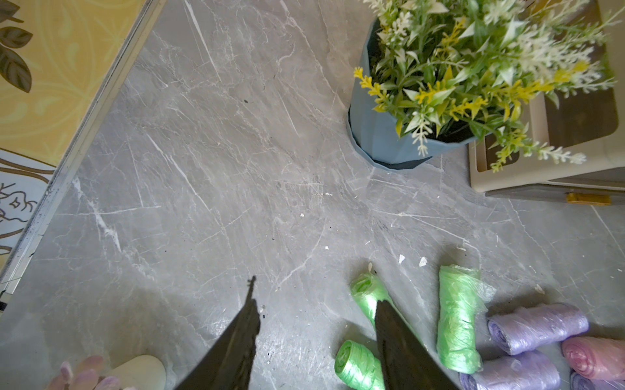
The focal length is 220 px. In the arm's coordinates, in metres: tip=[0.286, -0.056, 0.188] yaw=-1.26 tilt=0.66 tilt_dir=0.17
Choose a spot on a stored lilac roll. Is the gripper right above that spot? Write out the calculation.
Stored lilac roll: at (530, 328)
Spot straight below the gripper: (298, 260)
Gap right in the picture ≈ 0.269 m
Gap up in the picture ≈ -0.072 m
Picture right, in the arm's axes = (cos(yaw), sin(yaw)) = (cos(-1.26), sin(-1.26)) = (0.306, -0.952)
Picture up, in the arm's axes = (-sin(yaw), cos(yaw)) = (0.952, 0.306)
Move = gap right * picture right + gap up * picture up = 0.269 * (0.306, -0.952) + (-0.072) * (0.952, 0.306) = (0.014, -0.278) m
New position = tip + move = (0.286, -0.056) + (0.014, -0.278) = (0.300, -0.334) m
Distance to move = sqrt(0.014^2 + (-0.278)^2) = 0.278 m
Lined up (within 0.02 m)? 0.278 >= 0.02, so no
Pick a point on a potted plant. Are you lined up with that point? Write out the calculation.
Potted plant: at (459, 60)
Spot straight below the gripper: (298, 260)
Gap right in the picture ≈ 0.097 m
Gap up in the picture ≈ 0.137 m
Picture right, in the arm's axes = (cos(yaw), sin(yaw)) = (cos(-1.26), sin(-1.26)) = (0.306, -0.952)
Picture up, in the arm's axes = (-sin(yaw), cos(yaw)) = (0.952, 0.306)
Move = gap right * picture right + gap up * picture up = 0.097 * (0.306, -0.952) + 0.137 * (0.952, 0.306) = (0.160, -0.050) m
New position = tip + move = (0.286, -0.056) + (0.160, -0.050) = (0.446, -0.106) m
Distance to move = sqrt(0.160^2 + (-0.050)^2) = 0.168 m
Lined up (within 0.02 m)? 0.168 >= 0.02, so no
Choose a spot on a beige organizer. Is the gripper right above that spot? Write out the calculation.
Beige organizer: at (561, 179)
Spot straight below the gripper: (298, 260)
Gap right in the picture ≈ 0.263 m
Gap up in the picture ≈ 0.081 m
Picture right, in the arm's axes = (cos(yaw), sin(yaw)) = (cos(-1.26), sin(-1.26)) = (0.306, -0.952)
Picture up, in the arm's axes = (-sin(yaw), cos(yaw)) = (0.952, 0.306)
Move = gap right * picture right + gap up * picture up = 0.263 * (0.306, -0.952) + 0.081 * (0.952, 0.306) = (0.158, -0.226) m
New position = tip + move = (0.286, -0.056) + (0.158, -0.226) = (0.444, -0.282) m
Distance to move = sqrt(0.158^2 + (-0.226)^2) = 0.276 m
Lined up (within 0.02 m)? 0.276 >= 0.02, so no
